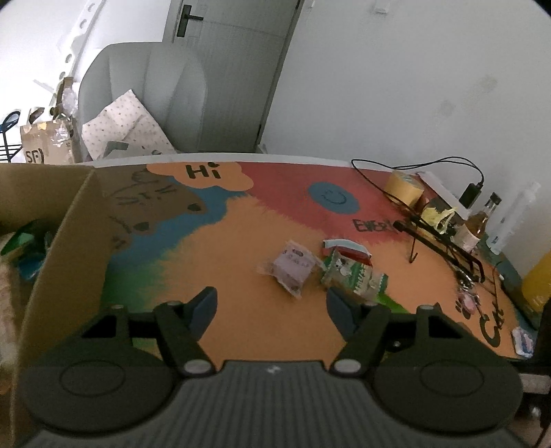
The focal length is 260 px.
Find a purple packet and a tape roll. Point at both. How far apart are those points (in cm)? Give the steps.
Purple packet: at (292, 267), depth ≈ 25.3 cm
Tape roll: at (404, 186), depth ≈ 46.8 cm
Offset in the image plane ≈ 27.9 cm
Depth offset = 46.8 - 25.3 = 21.5 cm
Total distance = √(offset in the image plane² + depth offset²) = √(27.9² + 21.5²) = 35.2 cm
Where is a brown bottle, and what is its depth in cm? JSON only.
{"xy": [477, 224], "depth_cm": 39.7}
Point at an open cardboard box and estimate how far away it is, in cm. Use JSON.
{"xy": [74, 237], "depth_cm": 12.9}
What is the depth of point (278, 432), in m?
0.038
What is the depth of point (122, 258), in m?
0.231
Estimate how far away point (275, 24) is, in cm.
137.3
